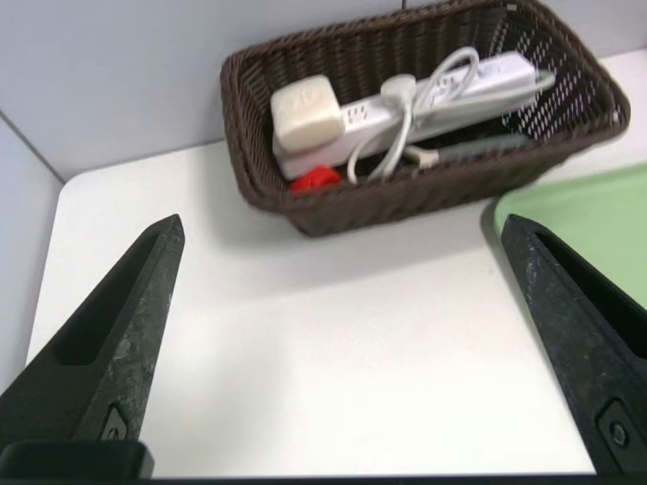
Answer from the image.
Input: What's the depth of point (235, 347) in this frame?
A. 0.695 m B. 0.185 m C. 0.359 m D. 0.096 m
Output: C
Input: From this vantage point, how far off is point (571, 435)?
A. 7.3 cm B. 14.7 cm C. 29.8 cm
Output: C
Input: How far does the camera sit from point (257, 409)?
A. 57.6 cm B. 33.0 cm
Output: B
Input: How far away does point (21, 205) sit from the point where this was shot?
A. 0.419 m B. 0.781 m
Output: A
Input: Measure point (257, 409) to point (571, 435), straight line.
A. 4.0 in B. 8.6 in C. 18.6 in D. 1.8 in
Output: B
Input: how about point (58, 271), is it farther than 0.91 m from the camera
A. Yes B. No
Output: B
